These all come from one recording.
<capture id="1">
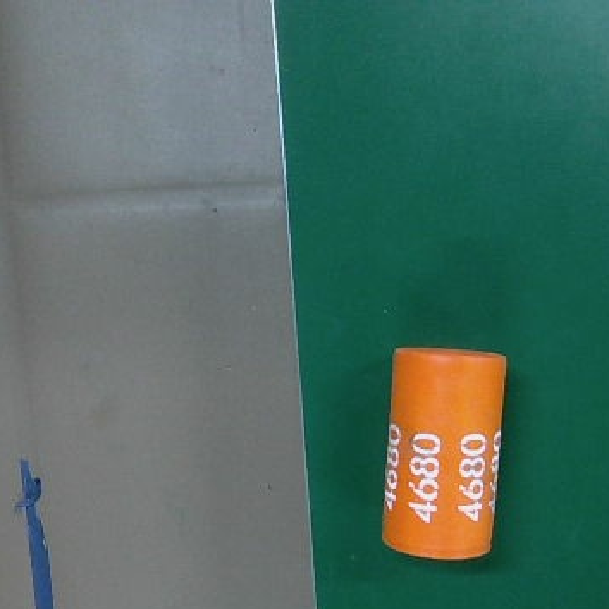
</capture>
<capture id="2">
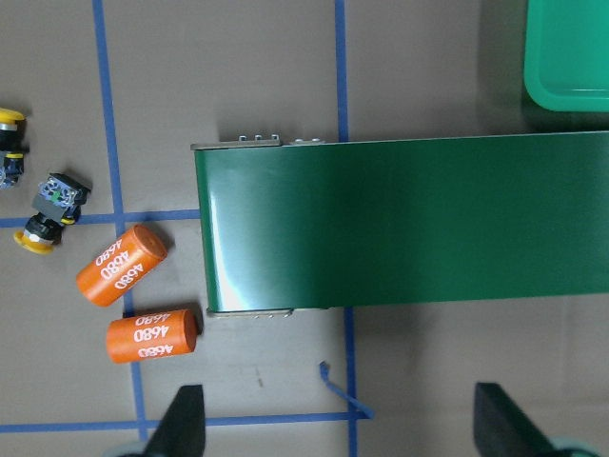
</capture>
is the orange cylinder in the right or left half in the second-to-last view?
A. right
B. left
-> A
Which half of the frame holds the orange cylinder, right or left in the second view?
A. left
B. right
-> A
